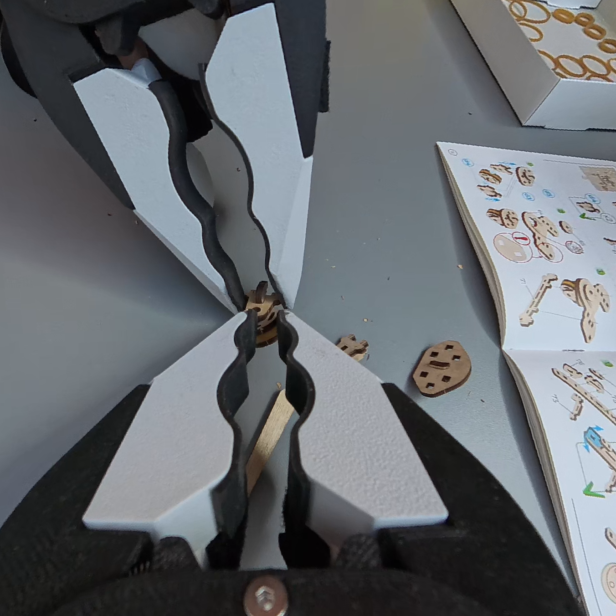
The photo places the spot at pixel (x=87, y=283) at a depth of 16.4 centimetres.
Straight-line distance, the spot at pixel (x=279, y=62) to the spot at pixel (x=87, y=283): 12.2 centimetres.
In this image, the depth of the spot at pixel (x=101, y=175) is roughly 12.9 centimetres.
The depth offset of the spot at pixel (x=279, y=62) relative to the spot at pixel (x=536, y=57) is -17.5 centimetres.
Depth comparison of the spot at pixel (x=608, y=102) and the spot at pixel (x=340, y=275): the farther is the spot at pixel (x=608, y=102).
